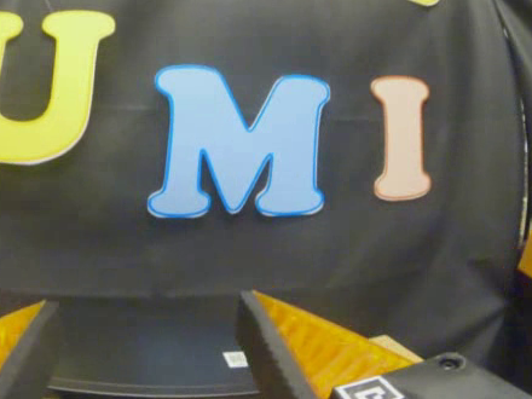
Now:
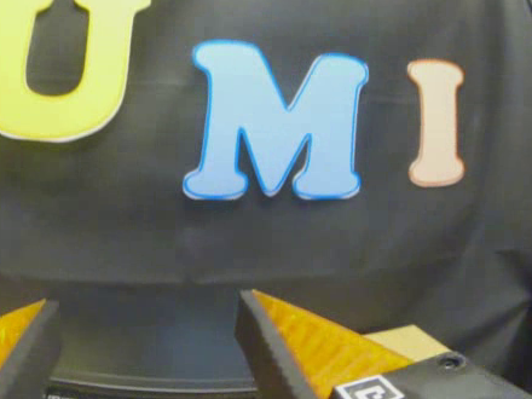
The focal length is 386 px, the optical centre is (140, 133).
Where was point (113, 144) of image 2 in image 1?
[80, 165]
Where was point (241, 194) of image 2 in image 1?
[204, 212]
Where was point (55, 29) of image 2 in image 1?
[23, 56]
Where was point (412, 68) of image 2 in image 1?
[376, 85]
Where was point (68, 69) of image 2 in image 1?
[36, 95]
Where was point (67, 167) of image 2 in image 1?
[37, 187]
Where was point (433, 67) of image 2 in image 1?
[397, 83]
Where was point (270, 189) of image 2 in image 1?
[233, 207]
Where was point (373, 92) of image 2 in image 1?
[335, 111]
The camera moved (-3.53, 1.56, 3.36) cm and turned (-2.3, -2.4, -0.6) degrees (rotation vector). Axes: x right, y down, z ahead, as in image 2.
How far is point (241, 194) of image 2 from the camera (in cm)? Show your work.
In image 1: (204, 212)
Lens distortion: too large to triangulate
Estimated depth ≈ 67.3 cm
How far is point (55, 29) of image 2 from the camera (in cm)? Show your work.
In image 1: (23, 56)
Lens distortion: too large to triangulate
Estimated depth ≈ 68.4 cm
